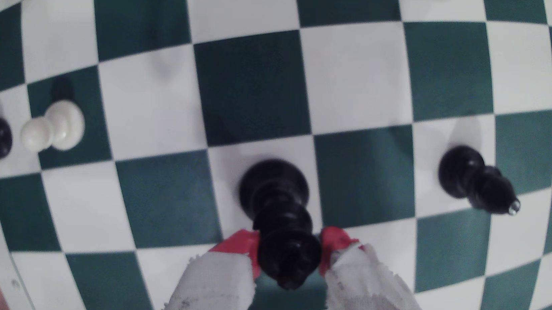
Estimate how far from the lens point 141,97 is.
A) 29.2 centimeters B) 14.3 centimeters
B) 14.3 centimeters

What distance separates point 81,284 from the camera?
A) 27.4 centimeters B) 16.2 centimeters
B) 16.2 centimeters

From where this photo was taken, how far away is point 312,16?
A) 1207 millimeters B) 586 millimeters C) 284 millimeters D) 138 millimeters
D) 138 millimeters

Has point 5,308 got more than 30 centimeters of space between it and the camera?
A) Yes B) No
B) No

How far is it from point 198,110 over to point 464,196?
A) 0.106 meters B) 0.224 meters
A) 0.106 meters

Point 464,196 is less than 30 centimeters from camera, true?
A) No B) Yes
B) Yes

